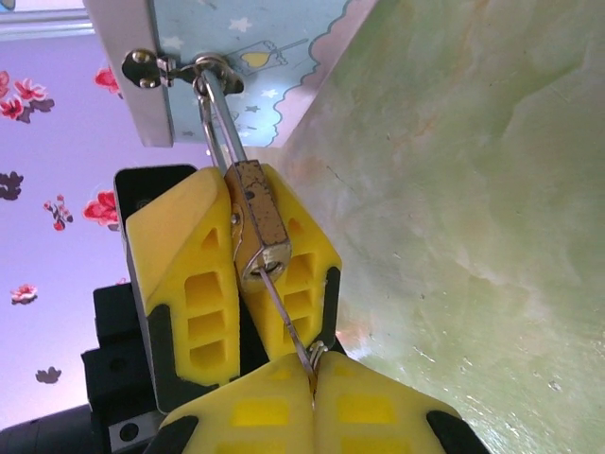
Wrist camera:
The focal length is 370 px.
At what distance from the camera does the padlock at pixel [257, 222] appear in centimeters? Number only.
Answer:
8.8
Who's closer to the camera, the surface at [234, 375] or the surface at [273, 118]?
Answer:
surface at [234, 375]
how far is it the surface at [509, 31] to the padlock at pixel [257, 222]
Report lengths in centimeters. Number only.
Answer:
8.2
Looking at this photo, what's the depth of the surface at [509, 31] in centimeters? Number only.
Answer:
9.6
Work out how far the surface at [273, 118] is from the surface at [234, 375]. Report lengths in centimeters. Number only.
Answer:
10.9
